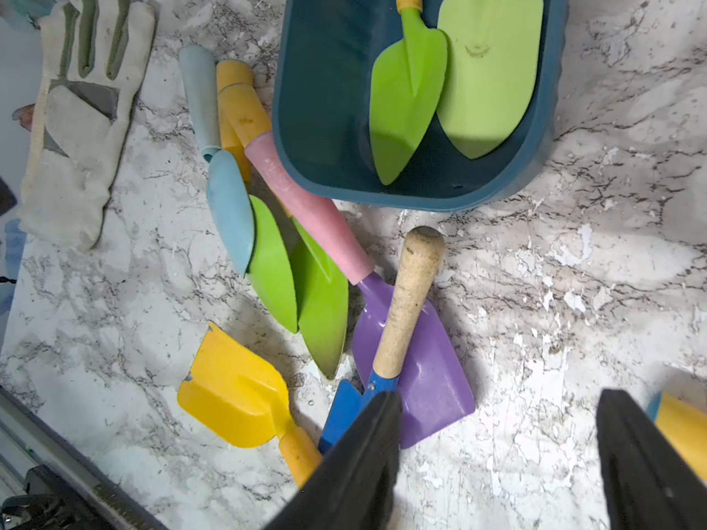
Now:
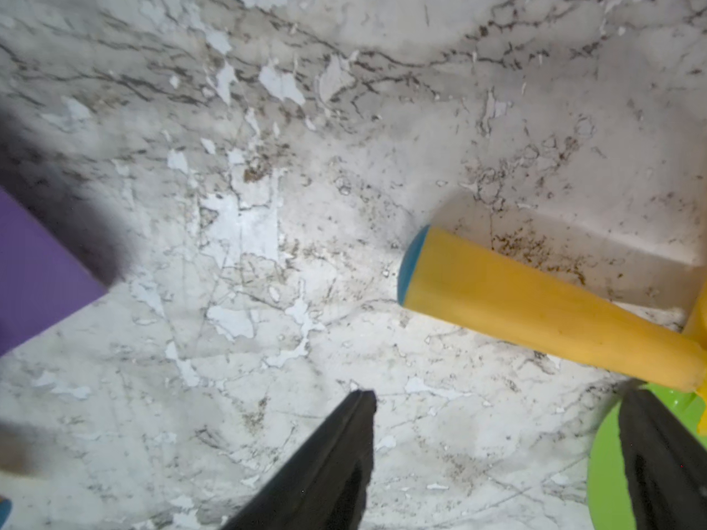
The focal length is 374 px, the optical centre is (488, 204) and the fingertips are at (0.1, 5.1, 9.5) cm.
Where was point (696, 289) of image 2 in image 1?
out of view
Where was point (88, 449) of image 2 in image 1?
out of view
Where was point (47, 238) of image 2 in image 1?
[462, 375]
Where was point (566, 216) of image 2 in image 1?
out of view
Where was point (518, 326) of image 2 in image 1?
out of view
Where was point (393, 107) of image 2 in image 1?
[634, 314]
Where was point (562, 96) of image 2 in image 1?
out of view
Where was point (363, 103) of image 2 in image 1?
[617, 311]
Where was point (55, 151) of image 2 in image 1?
[467, 332]
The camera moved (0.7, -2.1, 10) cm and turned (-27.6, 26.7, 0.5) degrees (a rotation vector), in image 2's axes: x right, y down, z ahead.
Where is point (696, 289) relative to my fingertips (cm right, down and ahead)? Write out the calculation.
Match in image 1: out of view, so can't triangulate
Depth by eye ≈ 14.9 cm
Right of the camera ≈ 8.3 cm
Down from the camera ≈ 3.2 cm
Offset = (right, down, depth) − fingertips = (8.3, 3.2, 14.9) − (0.1, 5.1, 9.5) = (8.2, -1.9, 5.4) cm
Is that point where the fingertips would close? no
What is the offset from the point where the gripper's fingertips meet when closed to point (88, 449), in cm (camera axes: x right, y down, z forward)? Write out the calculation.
Match in image 1: out of view, so can't triangulate
Depth by eye ≈ 14.7 cm
Right of the camera ≈ -15.8 cm
Down from the camera ≈ 9.0 cm
Offset = (right, down, depth) − fingertips = (-15.8, 9.0, 14.7) − (0.1, 5.1, 9.5) = (-15.9, 3.9, 5.2) cm
Is that point where the fingertips would close? no
